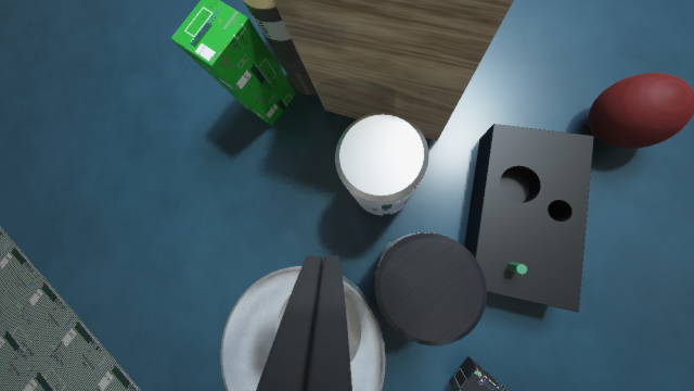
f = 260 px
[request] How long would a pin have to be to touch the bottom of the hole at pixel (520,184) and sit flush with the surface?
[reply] About 1.9 cm
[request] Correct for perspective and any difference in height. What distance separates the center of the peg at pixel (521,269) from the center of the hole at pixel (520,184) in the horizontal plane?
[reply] About 7.6 cm
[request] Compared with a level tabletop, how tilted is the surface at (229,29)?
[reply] About 1°
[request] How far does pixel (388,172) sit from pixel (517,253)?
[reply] About 15.2 cm
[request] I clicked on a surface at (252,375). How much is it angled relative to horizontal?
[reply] About 73°
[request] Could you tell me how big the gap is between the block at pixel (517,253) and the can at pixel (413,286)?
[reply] About 1.1 cm
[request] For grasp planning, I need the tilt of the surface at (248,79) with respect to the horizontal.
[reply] About 90°
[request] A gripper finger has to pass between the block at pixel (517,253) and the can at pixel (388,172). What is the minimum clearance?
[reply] About 6.3 cm
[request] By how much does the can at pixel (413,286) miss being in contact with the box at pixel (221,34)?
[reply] About 20.4 cm
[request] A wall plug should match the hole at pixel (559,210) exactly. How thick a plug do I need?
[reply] About 2.0 cm
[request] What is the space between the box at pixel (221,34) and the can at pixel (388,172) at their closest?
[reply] About 12.7 cm
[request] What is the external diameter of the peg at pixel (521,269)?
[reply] About 0.8 cm
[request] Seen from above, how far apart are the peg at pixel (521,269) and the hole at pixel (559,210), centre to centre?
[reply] About 6.6 cm
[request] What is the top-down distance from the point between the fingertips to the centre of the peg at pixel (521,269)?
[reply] About 13.6 cm
